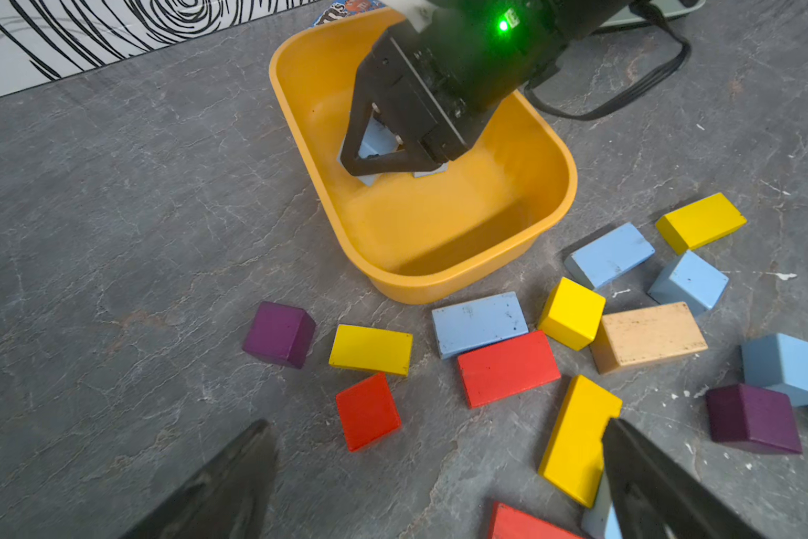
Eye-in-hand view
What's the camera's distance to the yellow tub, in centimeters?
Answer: 28.1
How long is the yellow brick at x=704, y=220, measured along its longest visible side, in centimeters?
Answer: 6.4
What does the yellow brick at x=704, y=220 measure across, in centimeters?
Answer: 3.2
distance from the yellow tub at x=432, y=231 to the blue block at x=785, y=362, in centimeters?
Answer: 23.7
